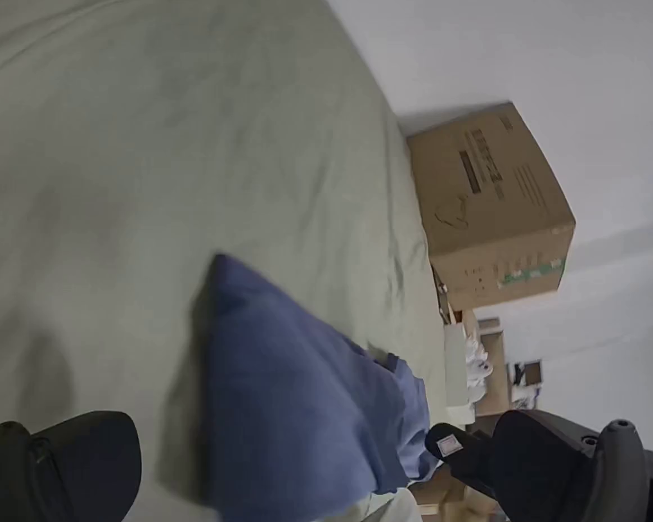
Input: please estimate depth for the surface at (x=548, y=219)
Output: 80.6 centimetres
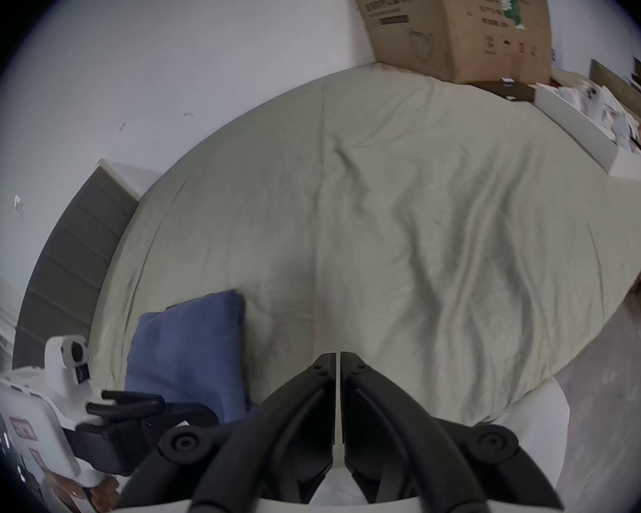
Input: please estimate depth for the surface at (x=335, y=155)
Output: 33.2 centimetres
